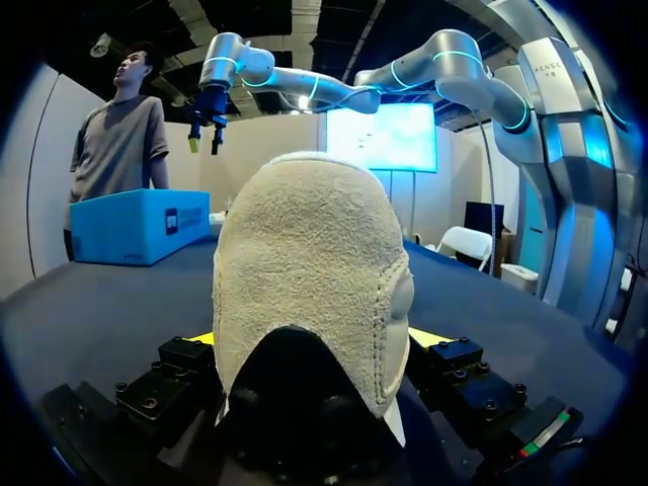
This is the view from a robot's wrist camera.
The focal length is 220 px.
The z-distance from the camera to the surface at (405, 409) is 0.1m.
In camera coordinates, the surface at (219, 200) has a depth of 2.3m.
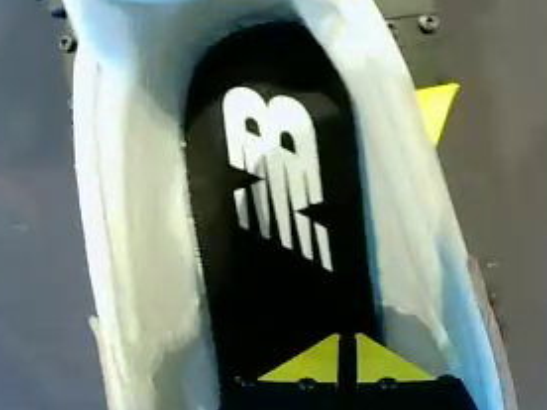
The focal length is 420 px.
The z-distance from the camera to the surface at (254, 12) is 0.1m.
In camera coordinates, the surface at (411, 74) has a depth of 0.1m.
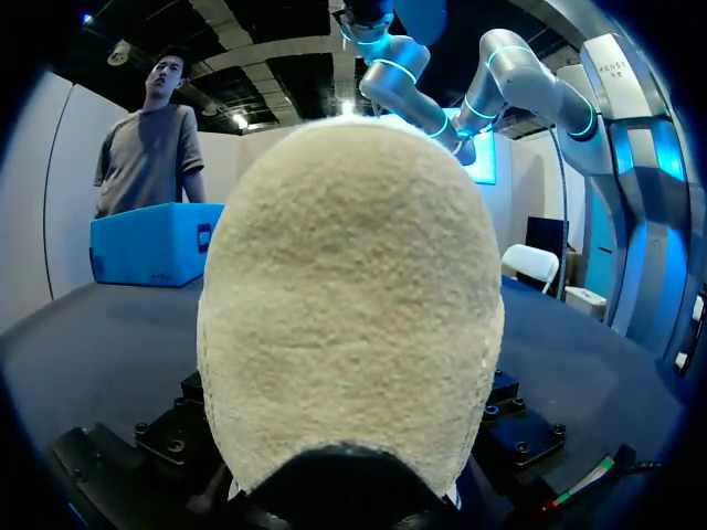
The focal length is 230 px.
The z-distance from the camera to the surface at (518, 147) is 1.9m.
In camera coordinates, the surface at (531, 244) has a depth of 2.0m.
